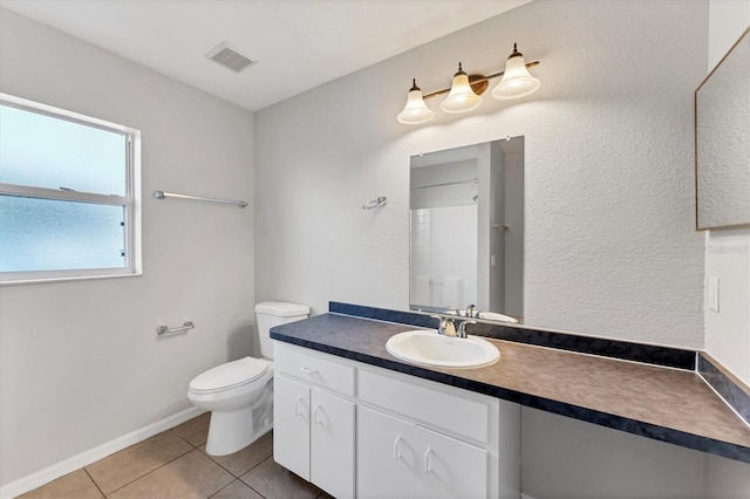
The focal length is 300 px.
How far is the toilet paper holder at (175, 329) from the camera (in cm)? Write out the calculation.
Edge pixels: (156, 332), (195, 326)
Actual span: about 27.9 cm
Span in the image = sqrt((195 - 156)^2 + (332 - 326)^2) = 39 px
Distance = focal length * actual span / span in the image = 300 * 27.9 / 39 = 214.6 cm
